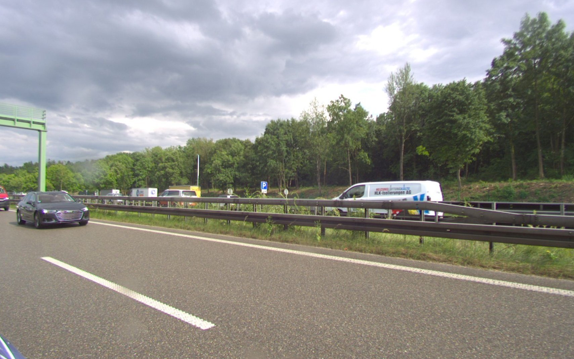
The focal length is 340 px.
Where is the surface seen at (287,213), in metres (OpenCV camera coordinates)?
(-0.01, 1.00, 10.15)

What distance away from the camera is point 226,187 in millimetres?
74724

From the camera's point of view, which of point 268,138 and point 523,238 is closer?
point 523,238

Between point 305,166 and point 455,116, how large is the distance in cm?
3934

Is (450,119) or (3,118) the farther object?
(450,119)

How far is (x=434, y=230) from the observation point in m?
7.11

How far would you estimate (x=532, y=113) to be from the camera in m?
46.5

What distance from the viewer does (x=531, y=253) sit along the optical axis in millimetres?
6601

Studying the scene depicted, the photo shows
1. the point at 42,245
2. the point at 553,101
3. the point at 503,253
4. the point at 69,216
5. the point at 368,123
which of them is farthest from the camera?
the point at 368,123

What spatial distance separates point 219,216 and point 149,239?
252cm

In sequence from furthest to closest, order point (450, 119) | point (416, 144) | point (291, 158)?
point (291, 158) → point (416, 144) → point (450, 119)

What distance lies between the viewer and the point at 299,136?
193 feet

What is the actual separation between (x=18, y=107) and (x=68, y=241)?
25.7 meters

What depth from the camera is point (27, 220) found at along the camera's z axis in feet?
43.9

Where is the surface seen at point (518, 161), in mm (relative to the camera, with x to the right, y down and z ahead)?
(27523, -2075, 41118)

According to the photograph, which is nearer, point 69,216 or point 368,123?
point 69,216

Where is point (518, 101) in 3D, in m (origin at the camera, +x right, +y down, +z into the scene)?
(24.58, -8.06, 36.73)

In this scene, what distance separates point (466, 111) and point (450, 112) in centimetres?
166

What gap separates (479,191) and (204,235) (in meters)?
9.50

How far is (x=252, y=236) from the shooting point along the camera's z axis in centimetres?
979

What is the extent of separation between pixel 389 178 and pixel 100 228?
66377 millimetres

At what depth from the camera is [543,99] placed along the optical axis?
38.7m

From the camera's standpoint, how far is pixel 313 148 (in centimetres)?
5639
